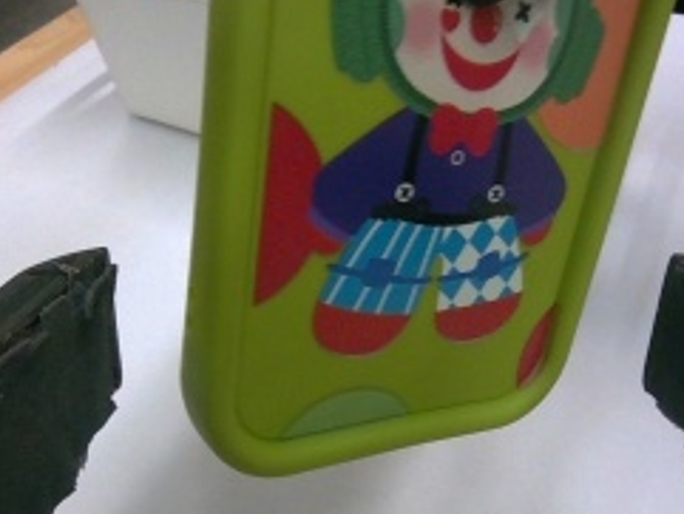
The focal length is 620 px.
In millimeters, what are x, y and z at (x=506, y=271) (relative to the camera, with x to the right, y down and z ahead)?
(25, 2, 96)

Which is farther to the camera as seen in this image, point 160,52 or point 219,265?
point 160,52

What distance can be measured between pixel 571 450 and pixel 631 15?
17.3 centimetres

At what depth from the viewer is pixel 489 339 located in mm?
99

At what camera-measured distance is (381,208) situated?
8.1 centimetres

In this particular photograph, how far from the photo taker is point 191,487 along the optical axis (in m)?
0.22

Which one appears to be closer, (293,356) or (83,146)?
(293,356)

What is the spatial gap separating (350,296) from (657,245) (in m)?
0.24

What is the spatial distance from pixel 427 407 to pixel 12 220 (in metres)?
0.30

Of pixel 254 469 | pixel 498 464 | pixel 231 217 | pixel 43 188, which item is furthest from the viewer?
pixel 43 188

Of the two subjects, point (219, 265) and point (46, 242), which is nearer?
point (219, 265)

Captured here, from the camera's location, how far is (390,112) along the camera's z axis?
7.6 centimetres

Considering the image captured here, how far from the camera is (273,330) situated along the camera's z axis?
0.264 feet

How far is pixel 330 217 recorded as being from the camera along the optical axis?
78 millimetres

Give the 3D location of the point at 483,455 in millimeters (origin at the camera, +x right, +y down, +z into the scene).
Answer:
(51, 71, 222)

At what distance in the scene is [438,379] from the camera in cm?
9.8

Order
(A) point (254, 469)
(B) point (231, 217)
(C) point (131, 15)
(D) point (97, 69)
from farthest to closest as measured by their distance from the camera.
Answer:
(D) point (97, 69) > (C) point (131, 15) > (A) point (254, 469) > (B) point (231, 217)

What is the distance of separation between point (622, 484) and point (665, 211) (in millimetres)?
144

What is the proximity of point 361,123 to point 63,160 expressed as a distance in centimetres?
33.6

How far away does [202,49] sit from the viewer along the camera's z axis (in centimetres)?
30.5

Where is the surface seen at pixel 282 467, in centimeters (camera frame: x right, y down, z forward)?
(-1.0, 3.5, 10.2)

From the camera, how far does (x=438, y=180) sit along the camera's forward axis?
3.28 inches
